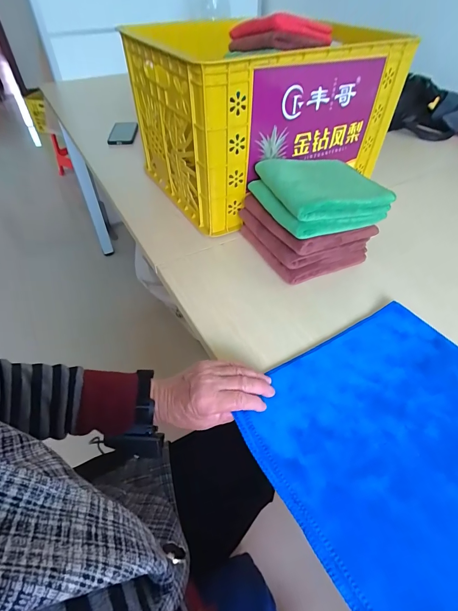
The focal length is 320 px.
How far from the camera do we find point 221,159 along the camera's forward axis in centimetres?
57.1

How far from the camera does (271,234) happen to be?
563 millimetres

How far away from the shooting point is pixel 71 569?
143mm

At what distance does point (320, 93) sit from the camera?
595 mm

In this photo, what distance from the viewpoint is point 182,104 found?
605 mm

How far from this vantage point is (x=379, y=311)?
512 millimetres

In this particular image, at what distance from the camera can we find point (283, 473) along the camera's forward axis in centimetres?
34.4

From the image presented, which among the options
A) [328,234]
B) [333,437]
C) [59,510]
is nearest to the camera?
[59,510]

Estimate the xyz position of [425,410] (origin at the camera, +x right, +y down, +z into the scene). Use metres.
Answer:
(0.240, 0.128, 0.396)

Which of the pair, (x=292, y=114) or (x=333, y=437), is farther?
(x=292, y=114)

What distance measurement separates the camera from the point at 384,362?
0.444 m

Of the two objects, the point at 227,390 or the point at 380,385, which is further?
the point at 380,385

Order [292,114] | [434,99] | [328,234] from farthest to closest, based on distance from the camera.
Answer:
[434,99], [292,114], [328,234]

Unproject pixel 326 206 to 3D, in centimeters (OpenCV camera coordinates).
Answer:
(14.4, -14.5, 47.8)

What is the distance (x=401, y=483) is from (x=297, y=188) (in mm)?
414

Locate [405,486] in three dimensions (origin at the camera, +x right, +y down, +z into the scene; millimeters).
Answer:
(182, 187, 335)

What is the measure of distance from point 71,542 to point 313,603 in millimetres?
1027

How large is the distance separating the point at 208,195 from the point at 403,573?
591 millimetres

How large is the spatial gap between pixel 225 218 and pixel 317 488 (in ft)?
1.657

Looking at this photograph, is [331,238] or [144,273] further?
[144,273]

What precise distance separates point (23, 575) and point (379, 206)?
0.561 m

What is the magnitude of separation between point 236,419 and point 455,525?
23.2 centimetres

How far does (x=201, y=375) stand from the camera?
380mm
